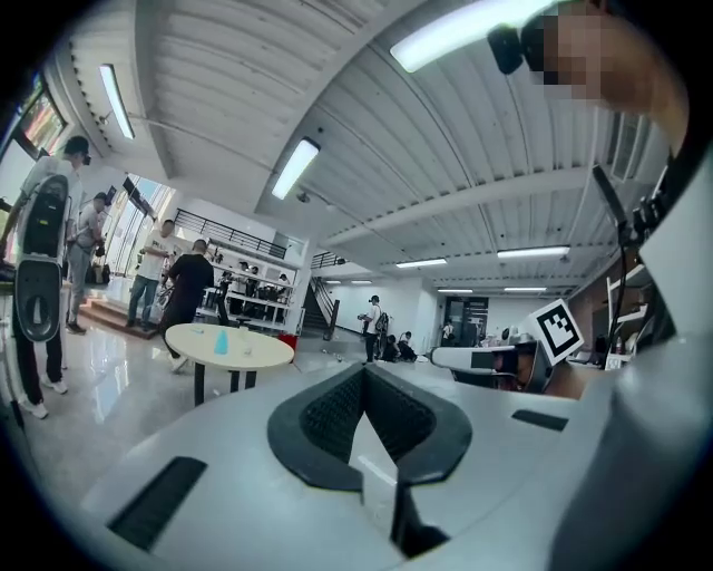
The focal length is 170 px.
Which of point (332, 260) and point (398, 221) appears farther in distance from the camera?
point (332, 260)

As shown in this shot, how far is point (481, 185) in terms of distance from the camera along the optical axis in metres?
1.577

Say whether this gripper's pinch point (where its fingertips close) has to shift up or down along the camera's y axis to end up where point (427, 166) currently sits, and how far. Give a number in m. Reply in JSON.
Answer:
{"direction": "up", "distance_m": 1.375}

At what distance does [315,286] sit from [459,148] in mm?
6278

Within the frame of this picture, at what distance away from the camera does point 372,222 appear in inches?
117.11

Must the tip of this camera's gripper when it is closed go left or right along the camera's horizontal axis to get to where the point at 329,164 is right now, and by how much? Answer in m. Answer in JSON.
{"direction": "left", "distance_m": 0.403}

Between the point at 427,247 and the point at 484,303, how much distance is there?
3.583 meters

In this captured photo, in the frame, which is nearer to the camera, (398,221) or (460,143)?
(460,143)

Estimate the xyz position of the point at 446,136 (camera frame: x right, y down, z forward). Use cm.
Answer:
(80.6, -137.8, 117.4)

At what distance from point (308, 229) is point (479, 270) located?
4597 mm

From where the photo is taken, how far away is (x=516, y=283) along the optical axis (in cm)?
389.0

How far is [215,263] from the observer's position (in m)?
2.256

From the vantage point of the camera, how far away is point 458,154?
1.315m

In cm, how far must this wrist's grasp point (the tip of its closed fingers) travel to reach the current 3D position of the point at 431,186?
238.3

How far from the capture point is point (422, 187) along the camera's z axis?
1.947 metres

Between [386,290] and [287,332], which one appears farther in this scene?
[386,290]

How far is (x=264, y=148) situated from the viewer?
1.616 m

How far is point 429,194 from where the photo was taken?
2040 mm

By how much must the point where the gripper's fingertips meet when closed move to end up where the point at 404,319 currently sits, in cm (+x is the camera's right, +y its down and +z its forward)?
(143.3, 112.1, 514.1)

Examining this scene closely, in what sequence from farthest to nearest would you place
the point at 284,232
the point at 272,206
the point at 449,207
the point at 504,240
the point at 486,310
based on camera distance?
the point at 486,310 → the point at 284,232 → the point at 272,206 → the point at 504,240 → the point at 449,207

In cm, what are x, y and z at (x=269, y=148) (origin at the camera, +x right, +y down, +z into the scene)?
(-114.5, -168.9, 162.2)

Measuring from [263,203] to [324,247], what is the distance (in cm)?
180.5

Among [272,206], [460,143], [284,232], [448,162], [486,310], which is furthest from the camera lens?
[486,310]

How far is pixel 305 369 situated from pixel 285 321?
109.0 centimetres

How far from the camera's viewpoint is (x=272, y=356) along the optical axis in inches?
41.89

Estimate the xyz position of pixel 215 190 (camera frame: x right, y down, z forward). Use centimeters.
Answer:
(-280.2, -180.5, 240.6)

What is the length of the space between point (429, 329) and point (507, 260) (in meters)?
3.251
